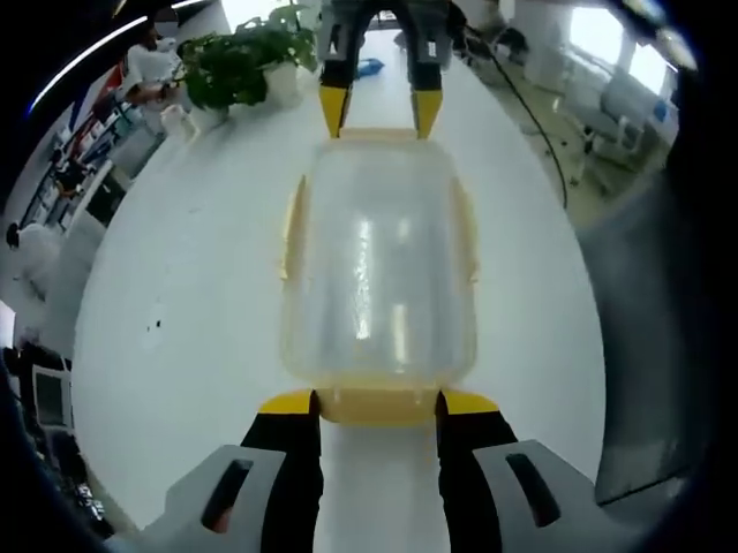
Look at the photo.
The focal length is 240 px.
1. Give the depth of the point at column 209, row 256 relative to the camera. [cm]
28.6
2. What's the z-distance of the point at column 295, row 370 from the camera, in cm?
20.9
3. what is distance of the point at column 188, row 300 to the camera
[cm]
26.0
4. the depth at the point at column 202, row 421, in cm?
19.2
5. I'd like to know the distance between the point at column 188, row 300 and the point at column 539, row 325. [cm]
42.6
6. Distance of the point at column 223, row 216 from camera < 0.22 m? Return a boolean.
false
